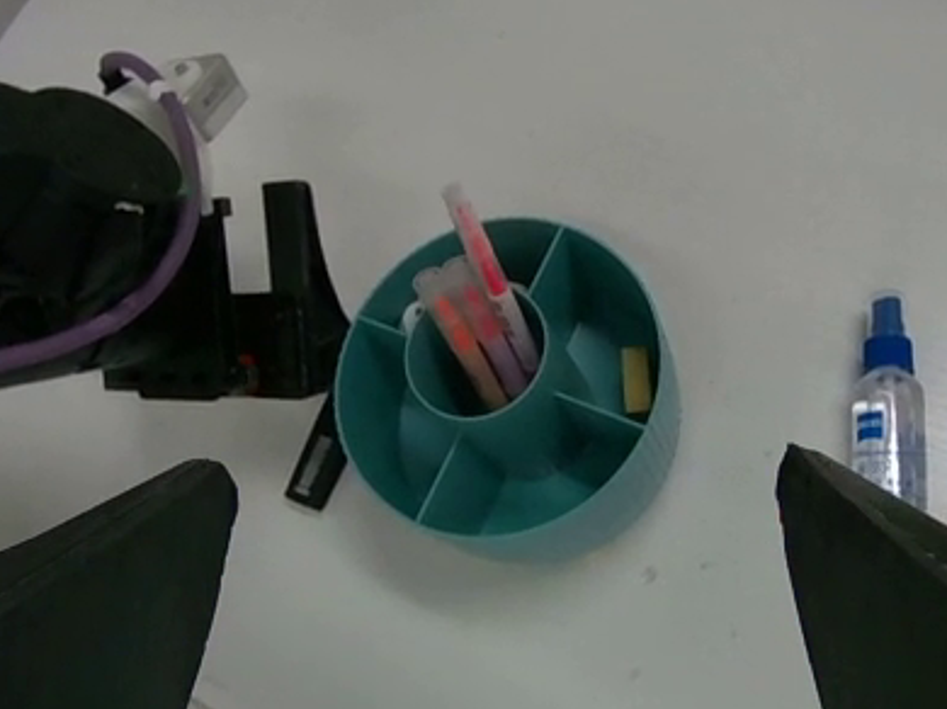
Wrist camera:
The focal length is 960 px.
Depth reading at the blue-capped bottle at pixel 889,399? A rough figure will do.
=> Depth: 43 cm.
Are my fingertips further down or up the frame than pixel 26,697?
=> In the frame, the fingertips appear further up.
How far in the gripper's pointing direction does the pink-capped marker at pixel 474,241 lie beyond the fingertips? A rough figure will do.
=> Approx. 19 cm.
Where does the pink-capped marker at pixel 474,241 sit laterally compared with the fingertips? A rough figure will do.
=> From here, 2 cm to the left.
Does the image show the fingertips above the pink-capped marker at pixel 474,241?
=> No.
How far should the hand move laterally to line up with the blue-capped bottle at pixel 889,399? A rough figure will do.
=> 17 cm to the right or so.
